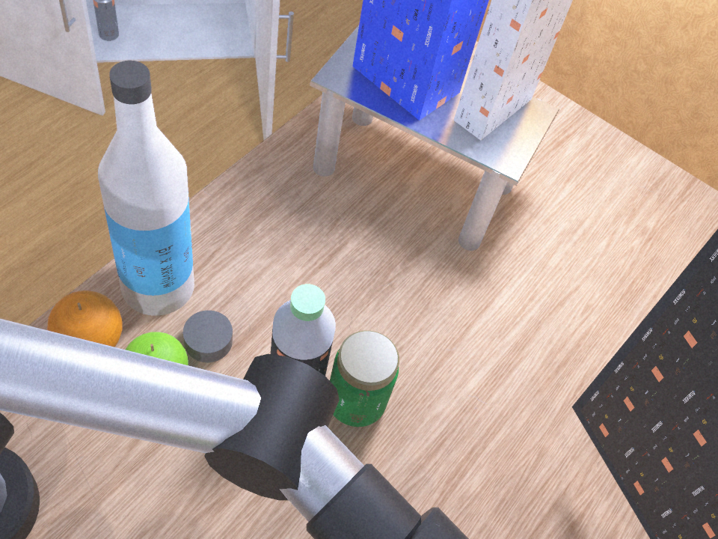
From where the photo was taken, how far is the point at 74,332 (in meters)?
0.780

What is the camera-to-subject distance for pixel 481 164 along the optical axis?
854 millimetres

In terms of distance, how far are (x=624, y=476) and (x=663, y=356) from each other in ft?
0.488

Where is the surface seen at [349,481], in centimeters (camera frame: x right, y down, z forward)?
(-0.7, 15.5, 61.2)

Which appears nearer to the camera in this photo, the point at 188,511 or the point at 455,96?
the point at 188,511

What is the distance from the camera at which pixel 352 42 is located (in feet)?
3.046

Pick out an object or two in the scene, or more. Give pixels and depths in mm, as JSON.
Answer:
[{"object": "bottle", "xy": [304, 328], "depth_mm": 737}]

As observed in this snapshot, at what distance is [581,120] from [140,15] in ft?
5.274

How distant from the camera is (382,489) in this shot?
61.8 centimetres

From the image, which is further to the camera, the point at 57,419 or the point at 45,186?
the point at 45,186

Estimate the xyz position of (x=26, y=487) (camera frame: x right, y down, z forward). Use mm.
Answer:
(-286, 188, 719)

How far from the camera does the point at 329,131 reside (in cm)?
93.2

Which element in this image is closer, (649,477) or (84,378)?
(84,378)

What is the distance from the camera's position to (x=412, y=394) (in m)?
0.854

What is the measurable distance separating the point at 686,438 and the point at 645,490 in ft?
0.298

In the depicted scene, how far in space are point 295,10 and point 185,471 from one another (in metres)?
1.908

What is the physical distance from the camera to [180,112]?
2164mm

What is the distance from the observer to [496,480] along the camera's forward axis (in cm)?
81.5
